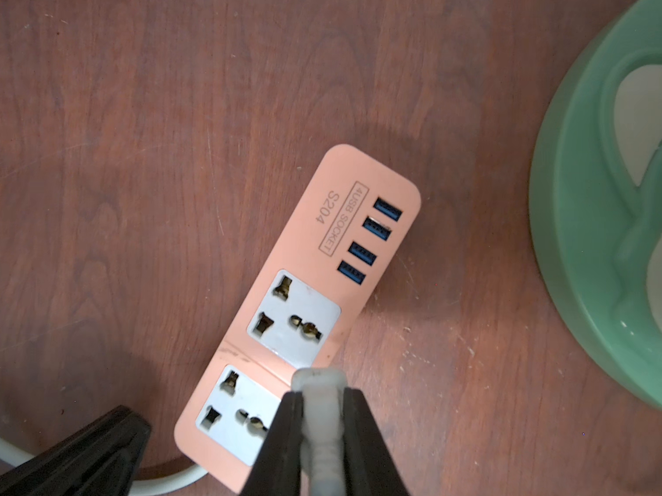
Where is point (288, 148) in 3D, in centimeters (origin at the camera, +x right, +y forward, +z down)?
(-2.5, 17.0, -5.4)

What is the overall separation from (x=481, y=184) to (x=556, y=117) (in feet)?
0.14

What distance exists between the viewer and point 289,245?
0.15m

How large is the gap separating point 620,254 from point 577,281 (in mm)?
20

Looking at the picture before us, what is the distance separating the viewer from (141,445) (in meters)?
0.17

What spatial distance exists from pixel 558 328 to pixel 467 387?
0.183 ft

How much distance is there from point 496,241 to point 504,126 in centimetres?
5.8

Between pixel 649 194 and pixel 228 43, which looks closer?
pixel 649 194

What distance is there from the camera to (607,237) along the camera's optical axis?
133 millimetres

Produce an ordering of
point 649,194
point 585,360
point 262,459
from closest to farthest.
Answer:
1. point 262,459
2. point 649,194
3. point 585,360

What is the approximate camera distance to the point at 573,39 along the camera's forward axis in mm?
156

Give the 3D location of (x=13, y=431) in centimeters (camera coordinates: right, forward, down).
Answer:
(-19.8, 18.2, 10.7)

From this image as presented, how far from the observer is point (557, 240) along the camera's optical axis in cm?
13.8

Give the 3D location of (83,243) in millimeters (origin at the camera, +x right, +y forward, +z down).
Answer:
(-153, 179, -3)

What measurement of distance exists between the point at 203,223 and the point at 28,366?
14.0cm

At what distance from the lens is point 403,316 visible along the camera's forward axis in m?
0.17

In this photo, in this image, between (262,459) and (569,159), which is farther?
(569,159)

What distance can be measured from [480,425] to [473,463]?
2.0cm

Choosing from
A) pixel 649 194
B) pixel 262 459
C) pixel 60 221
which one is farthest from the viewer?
pixel 60 221

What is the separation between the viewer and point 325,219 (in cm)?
14.6

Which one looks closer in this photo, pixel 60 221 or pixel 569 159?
pixel 569 159

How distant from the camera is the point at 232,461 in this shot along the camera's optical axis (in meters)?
0.15

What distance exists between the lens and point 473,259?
161 mm
